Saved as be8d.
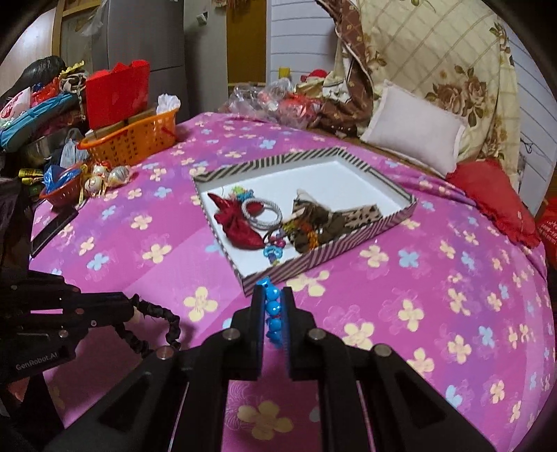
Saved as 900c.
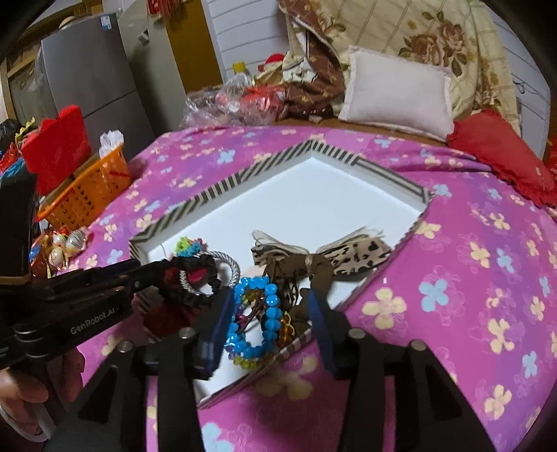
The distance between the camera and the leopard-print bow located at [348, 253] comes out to 7 in.
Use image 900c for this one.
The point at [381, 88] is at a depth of 20 in.
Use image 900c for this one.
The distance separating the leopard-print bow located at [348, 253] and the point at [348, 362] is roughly 5 in.
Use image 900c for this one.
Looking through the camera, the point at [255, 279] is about 7 in away.
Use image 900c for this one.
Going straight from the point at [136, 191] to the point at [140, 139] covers 38 in.
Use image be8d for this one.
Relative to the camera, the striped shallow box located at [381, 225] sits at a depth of 11 in.
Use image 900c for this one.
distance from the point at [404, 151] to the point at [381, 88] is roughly 15 in
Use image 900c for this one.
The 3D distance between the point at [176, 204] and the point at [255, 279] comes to 10 in.
